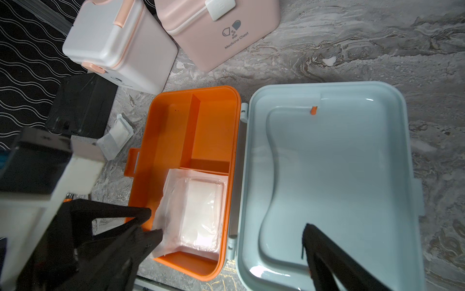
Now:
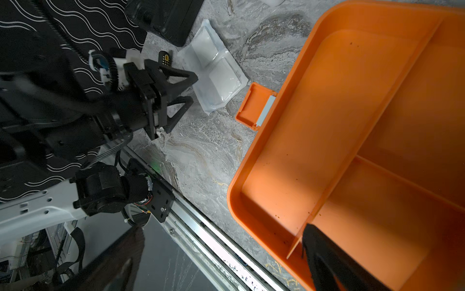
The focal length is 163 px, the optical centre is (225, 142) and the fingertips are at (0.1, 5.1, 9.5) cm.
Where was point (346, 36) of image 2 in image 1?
[173, 106]
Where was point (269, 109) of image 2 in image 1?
[138, 161]
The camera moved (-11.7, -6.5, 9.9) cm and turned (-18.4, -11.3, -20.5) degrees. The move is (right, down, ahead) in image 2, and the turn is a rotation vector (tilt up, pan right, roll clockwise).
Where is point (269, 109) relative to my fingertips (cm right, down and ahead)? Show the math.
In image 1: (138, 161)
Lens distortion: small
Corrected for the turn = (138, 161) rotated by (18.4, 11.3, 20.5) degrees = (181, 84)
Parallax in x = 181 − 269 = -88 px
Pixels from centre = 181 − 225 = -44 px
Depth = (focal length × move right − pixels from centre × move ahead) / parallax = (163 × (-11.7) − (-44) × 9.9) / (-88) = (-1907.1 − (-435.6)) / (-88) = -1471.5 / (-88) = 16.7 cm
Right of the camera ≈ 4.5 cm
Down from the camera ≈ -3.2 cm
From the fingertips = (right, down, depth) − fingertips = (4.5, -3.2, 16.7) − (0.1, 5.1, 9.5) = (4.4, -8.3, 7.2) cm
Is that point where the fingertips would close? no
